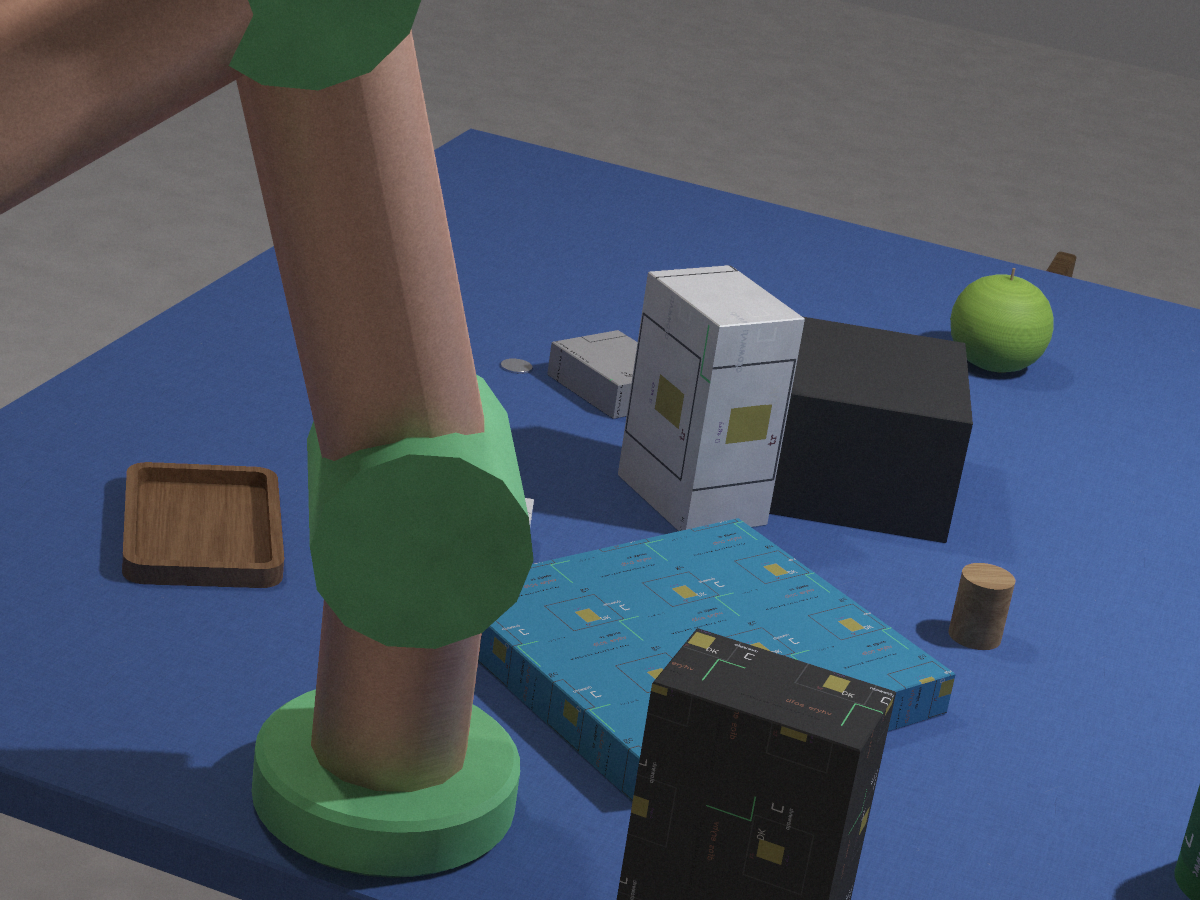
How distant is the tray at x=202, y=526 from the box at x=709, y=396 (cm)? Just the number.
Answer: 34
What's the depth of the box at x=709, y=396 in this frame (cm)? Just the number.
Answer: 150
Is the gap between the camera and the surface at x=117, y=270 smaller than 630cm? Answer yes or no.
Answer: yes
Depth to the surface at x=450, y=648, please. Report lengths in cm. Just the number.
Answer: 114
